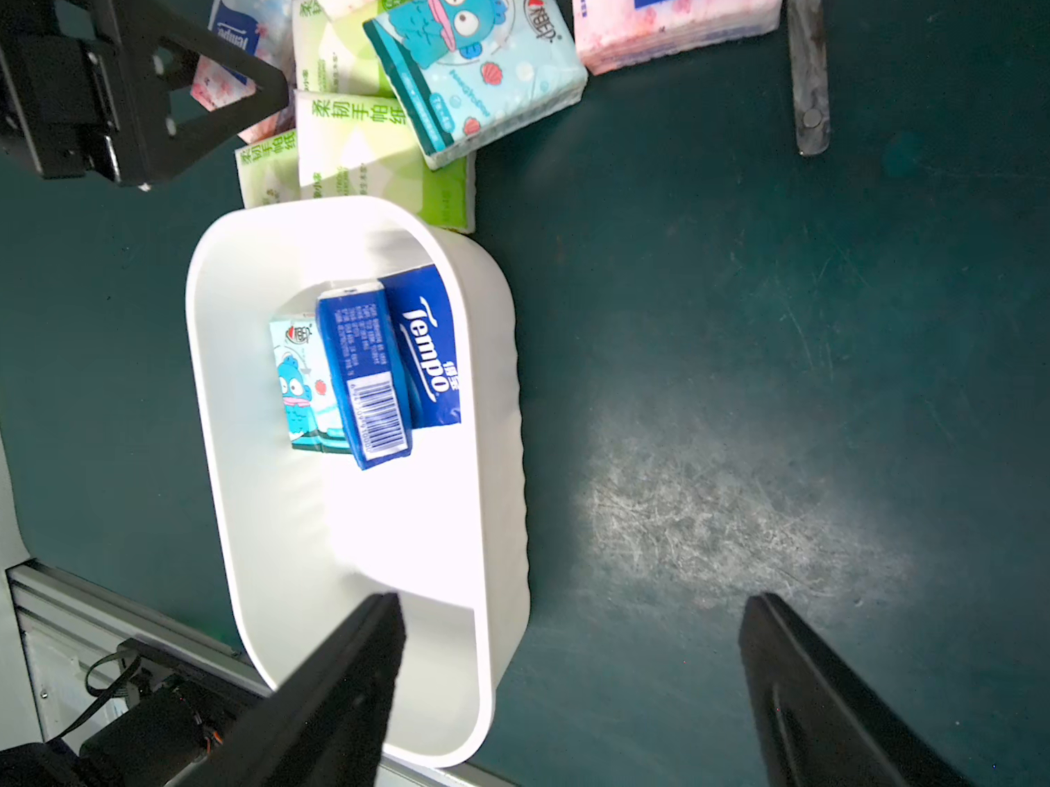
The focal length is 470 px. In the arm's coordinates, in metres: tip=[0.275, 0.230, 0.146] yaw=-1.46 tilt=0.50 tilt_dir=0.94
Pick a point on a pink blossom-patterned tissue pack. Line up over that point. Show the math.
Pink blossom-patterned tissue pack: pixel (655, 5)
Going straight down, the gripper lands at: (679, 441)
Offset right in the picture: about -0.009 m
Offset up in the picture: about 0.160 m
Picture right, in the arm's axes = (cos(yaw), sin(yaw)) = (cos(-1.46), sin(-1.46)) = (0.111, -0.994)
Picture up, in the arm's axes = (-sin(yaw), cos(yaw)) = (0.994, 0.111)
Move = offset right * picture right + offset up * picture up = -0.009 * (0.111, -0.994) + 0.160 * (0.994, 0.111) = (0.158, 0.027) m
Goal = tip + move = (0.275, 0.230) + (0.158, 0.027) = (0.433, 0.257) m
Distance to move = sqrt(0.158^2 + 0.027^2) = 0.160 m
Lined up before the move (within 0.02 m)? 0.160 >= 0.02, so no
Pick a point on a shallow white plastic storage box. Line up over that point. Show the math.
Shallow white plastic storage box: pixel (332, 534)
Going straight down, the gripper lands at: (679, 441)
Offset right in the picture: about -0.216 m
Offset up in the picture: about -0.082 m
Picture right, in the arm's axes = (cos(yaw), sin(yaw)) = (cos(-1.46), sin(-1.46)) = (0.111, -0.994)
Picture up, in the arm's axes = (-sin(yaw), cos(yaw)) = (0.994, 0.111)
Move = offset right * picture right + offset up * picture up = -0.216 * (0.111, -0.994) + (-0.082) * (0.994, 0.111) = (-0.105, 0.206) m
Goal = tip + move = (0.275, 0.230) + (-0.105, 0.206) = (0.170, 0.436) m
Distance to move = sqrt((-0.105)^2 + 0.206^2) = 0.231 m
Lined up before the move (within 0.02 m)? 0.231 >= 0.02, so no
